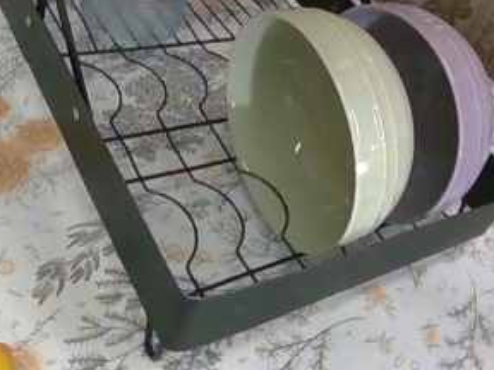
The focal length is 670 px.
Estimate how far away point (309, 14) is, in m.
0.39
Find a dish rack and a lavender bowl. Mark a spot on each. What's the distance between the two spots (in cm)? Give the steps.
Dish rack: pixel (138, 110), depth ≈ 50.3 cm
Lavender bowl: pixel (446, 84), depth ≈ 42.0 cm
Offset in the image plane ≈ 21.9 cm
Depth offset = 50.3 - 42.0 = 8.3 cm
Straight-line distance = √(offset in the image plane² + depth offset²) = √(21.9² + 8.3²) = 23.4 cm
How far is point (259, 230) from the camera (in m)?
0.47
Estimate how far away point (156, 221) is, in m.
0.44
